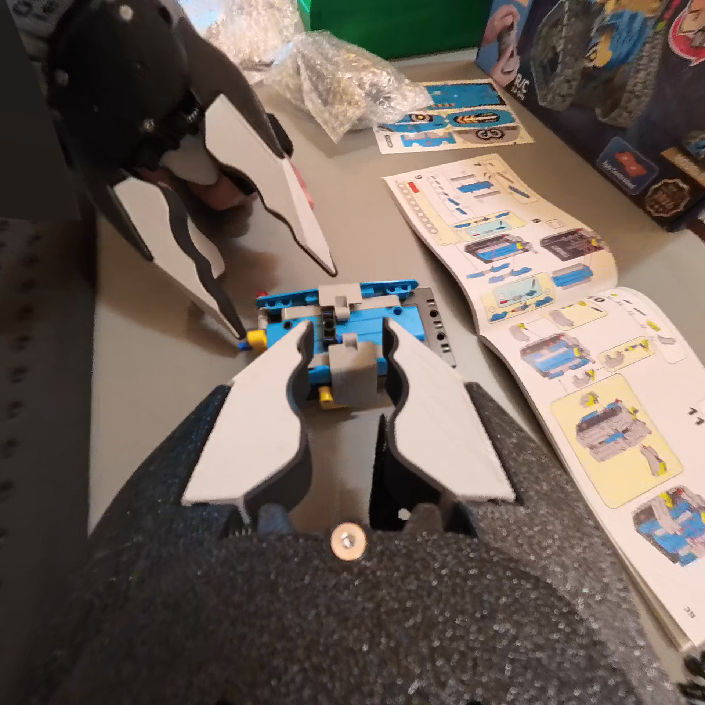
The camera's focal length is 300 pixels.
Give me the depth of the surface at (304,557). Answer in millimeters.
49
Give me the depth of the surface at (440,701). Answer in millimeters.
36
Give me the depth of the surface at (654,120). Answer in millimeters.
246
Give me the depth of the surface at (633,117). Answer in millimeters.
258
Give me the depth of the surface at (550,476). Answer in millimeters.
66
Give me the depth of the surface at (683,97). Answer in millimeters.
226
